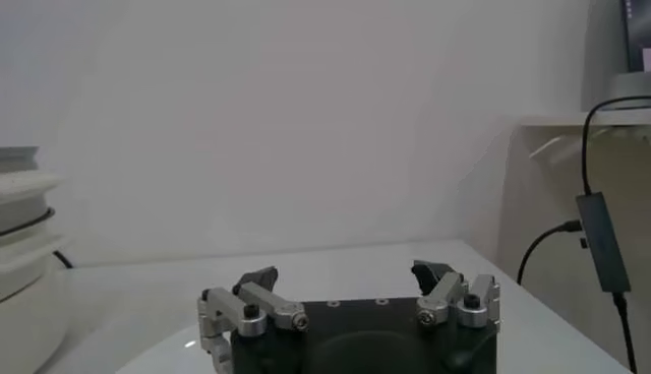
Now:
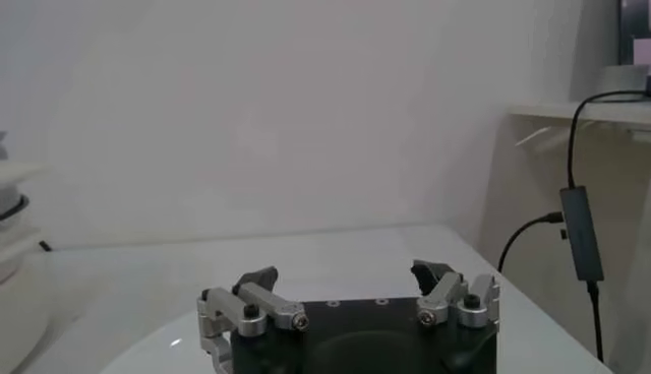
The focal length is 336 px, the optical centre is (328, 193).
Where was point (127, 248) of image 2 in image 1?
[144, 264]
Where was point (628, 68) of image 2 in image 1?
[639, 75]
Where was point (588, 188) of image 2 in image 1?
[605, 195]
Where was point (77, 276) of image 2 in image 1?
[95, 290]
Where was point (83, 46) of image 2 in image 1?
[110, 71]
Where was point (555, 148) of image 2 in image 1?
[570, 158]
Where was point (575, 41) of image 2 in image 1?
[582, 53]
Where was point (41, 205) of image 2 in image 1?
[63, 222]
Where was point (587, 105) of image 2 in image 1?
[598, 111]
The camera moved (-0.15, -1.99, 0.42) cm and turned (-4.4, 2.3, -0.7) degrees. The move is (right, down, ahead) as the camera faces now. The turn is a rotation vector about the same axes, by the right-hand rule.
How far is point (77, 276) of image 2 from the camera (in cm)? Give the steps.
Match in image 1: (95, 290)
Lens distortion: small
Without the rotation = (95, 290) rotated by (4.4, -2.3, 0.7) degrees = (78, 262)
Shift in y = 262 - 276 = -14 px
Pixels from centre = 262 - 193 = 69 px
Depth = (focal length * move down - pixels from centre * move ahead) / shift = (336 * (-1.99) - 69 * 0.42) / (-14) = (-668.64 - 28.98) / (-14) = -697.62 / (-14) = 49.8 cm
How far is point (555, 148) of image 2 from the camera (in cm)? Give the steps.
Match in image 1: (570, 158)
Lens distortion: small
Without the rotation = (570, 158) rotated by (4.4, -2.3, 0.7) degrees = (553, 136)
Shift in y = 136 - 148 = -12 px
Pixels from centre = 136 - 193 = -57 px
Depth = (focal length * move down - pixels from centre * move ahead) / shift = (336 * (-1.99) - (-57) * 0.42) / (-12) = (-668.64 - (-23.94)) / (-12) = -644.7 / (-12) = 53.7 cm
